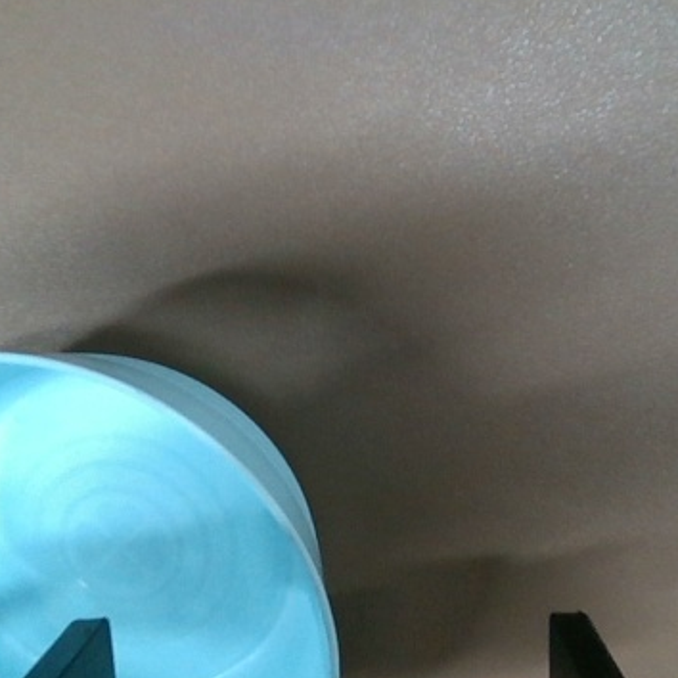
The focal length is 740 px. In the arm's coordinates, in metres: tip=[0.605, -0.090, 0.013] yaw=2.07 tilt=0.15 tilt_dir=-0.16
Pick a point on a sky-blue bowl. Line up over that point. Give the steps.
Sky-blue bowl: at (54, 535)
Going straight down, the gripper lands at: (344, 588)
Error right in the image ≈ -0.072 m
Error up in the image ≈ 0.013 m
Image right, in the arm's axes = (cos(yaw), sin(yaw)) = (cos(2.07), sin(2.07)) = (-0.479, 0.878)
Image up, in the arm's axes = (-sin(yaw), cos(yaw)) = (-0.878, -0.479)
Move = error right · image right + error up · image up = -0.072 · (-0.479, 0.878) + 0.013 · (-0.878, -0.479) = (0.023, -0.069) m
Goal = tip + move = (0.605, -0.090) + (0.023, -0.069) = (0.628, -0.159) m
Length of the move = √(0.023² + (-0.069)²) = 0.073 m
Already lined up (within 0.02 m)? 0.073 ≥ 0.02, so no
